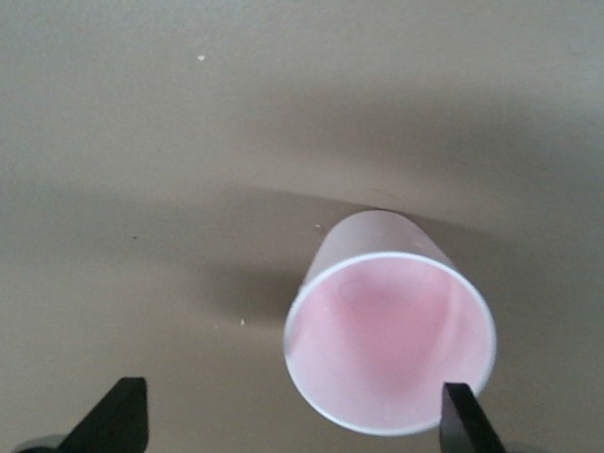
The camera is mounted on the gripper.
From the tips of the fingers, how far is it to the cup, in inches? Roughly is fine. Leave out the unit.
4
